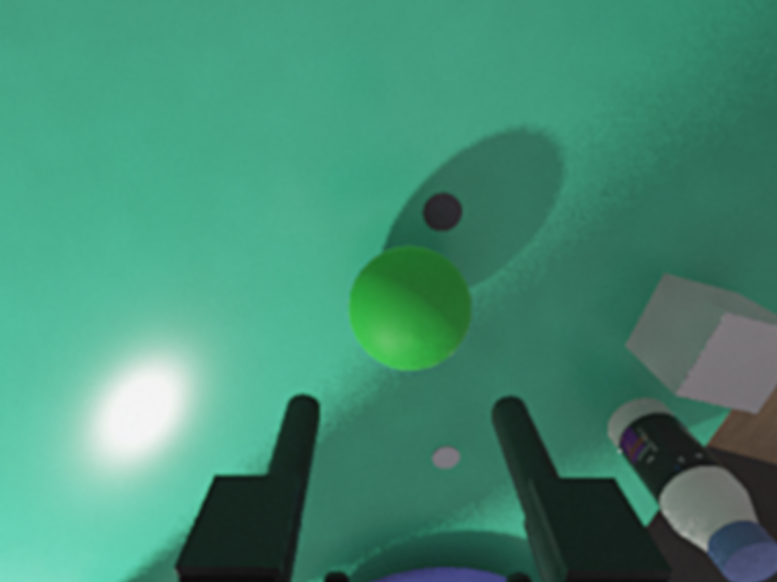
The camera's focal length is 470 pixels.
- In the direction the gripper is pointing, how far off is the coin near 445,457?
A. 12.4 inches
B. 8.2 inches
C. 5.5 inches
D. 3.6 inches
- C
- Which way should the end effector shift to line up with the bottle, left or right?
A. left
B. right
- B
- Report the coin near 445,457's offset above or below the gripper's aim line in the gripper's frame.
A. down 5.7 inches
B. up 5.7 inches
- A
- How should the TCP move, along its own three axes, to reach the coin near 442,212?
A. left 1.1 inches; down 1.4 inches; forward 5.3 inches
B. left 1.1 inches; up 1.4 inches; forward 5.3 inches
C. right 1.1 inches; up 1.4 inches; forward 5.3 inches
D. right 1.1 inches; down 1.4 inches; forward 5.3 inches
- C
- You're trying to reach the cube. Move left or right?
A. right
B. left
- A
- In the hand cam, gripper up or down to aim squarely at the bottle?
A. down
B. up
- A
